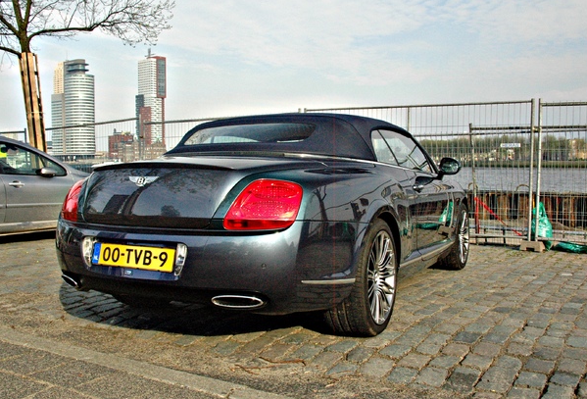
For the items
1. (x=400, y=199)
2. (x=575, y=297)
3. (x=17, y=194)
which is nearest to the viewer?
(x=400, y=199)

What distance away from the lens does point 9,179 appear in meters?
7.92

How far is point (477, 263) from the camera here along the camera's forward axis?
717 centimetres

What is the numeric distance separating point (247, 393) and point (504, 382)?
1.29 m

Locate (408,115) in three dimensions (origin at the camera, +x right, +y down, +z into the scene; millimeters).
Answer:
(1895, -1393, 9837)

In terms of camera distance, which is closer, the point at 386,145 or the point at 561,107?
the point at 386,145

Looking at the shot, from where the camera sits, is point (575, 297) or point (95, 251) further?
point (575, 297)

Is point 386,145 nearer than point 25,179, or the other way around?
point 386,145

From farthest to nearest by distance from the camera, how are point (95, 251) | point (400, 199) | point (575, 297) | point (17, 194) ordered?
point (17, 194), point (575, 297), point (400, 199), point (95, 251)

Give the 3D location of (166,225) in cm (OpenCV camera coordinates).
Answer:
(-71, 15, 329)

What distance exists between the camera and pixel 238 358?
3.36 m

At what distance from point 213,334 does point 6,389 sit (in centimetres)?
132

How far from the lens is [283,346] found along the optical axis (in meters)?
3.57

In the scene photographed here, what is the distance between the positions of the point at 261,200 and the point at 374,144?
1.62m

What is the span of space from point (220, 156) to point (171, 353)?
134cm

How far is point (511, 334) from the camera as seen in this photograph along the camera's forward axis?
386cm

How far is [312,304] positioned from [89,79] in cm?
3096

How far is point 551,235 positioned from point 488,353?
5.70 metres

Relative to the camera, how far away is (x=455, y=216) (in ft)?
19.8

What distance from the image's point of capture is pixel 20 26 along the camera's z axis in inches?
514

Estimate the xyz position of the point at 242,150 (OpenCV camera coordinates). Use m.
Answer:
(-0.37, -0.35, 4.28)

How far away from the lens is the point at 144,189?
3.43 m

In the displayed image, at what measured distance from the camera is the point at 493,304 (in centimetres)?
478
